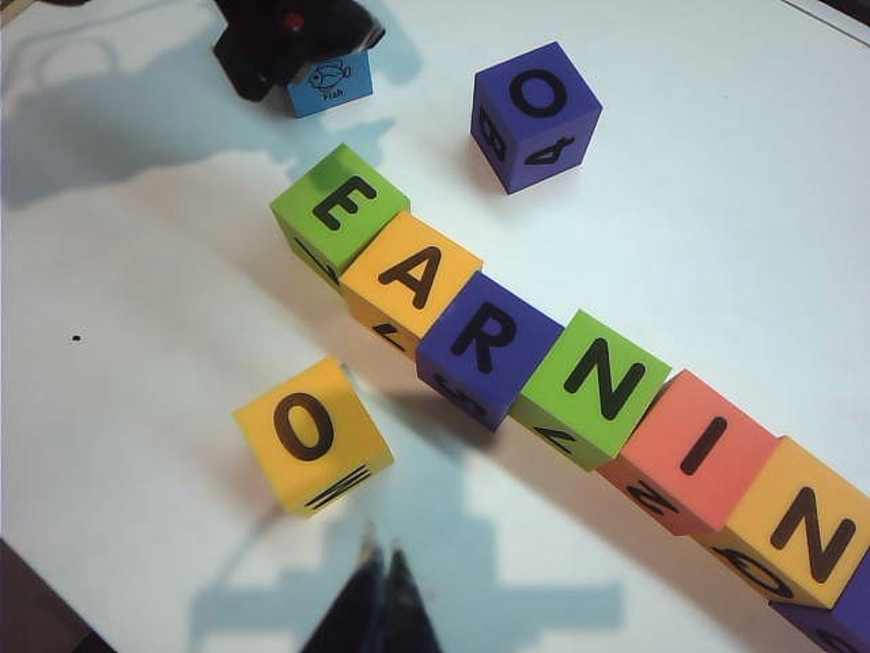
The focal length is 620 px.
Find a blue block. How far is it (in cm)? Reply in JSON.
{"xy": [333, 82], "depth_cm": 36.3}
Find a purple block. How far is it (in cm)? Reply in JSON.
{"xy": [536, 112], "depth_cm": 32.0}
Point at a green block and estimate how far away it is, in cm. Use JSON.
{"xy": [590, 391], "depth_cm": 24.6}
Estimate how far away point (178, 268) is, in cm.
34.1
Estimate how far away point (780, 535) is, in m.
0.231
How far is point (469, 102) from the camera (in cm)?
38.3
